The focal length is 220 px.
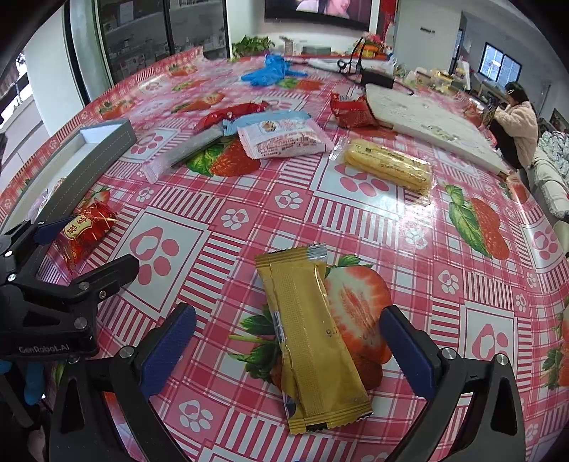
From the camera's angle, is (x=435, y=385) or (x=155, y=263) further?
(x=155, y=263)

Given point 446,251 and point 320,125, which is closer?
point 446,251

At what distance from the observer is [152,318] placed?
0.107 meters

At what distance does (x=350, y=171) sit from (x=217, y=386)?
0.588 feet

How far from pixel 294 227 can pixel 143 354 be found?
112 mm

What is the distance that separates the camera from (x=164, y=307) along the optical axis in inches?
4.38

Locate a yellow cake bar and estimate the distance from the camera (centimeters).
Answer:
(389, 165), 15.8 centimeters

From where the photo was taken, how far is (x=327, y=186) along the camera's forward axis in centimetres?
16.2

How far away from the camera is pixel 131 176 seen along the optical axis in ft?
0.586

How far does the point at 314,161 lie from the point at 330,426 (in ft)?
0.618

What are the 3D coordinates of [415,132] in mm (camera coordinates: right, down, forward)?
(161, -138, 215)

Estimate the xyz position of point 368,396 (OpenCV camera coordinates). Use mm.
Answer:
(42, 78, 86)

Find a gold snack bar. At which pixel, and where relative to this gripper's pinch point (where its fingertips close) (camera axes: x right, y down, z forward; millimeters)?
(309,334), offset (9, 5, -37)

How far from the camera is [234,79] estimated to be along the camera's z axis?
1.142ft

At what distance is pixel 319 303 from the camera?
0.326ft

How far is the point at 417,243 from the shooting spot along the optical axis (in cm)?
13.5

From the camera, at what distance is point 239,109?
8.35 inches

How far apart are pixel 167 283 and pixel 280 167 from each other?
0.403 feet

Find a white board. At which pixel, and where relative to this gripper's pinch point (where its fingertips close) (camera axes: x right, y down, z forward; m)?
[426,120], offset (0.204, -0.216, 0.107)

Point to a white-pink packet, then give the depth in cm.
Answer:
(280, 139), 17.2 cm

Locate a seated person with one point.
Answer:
(515, 124)

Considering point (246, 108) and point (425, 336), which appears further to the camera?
point (246, 108)
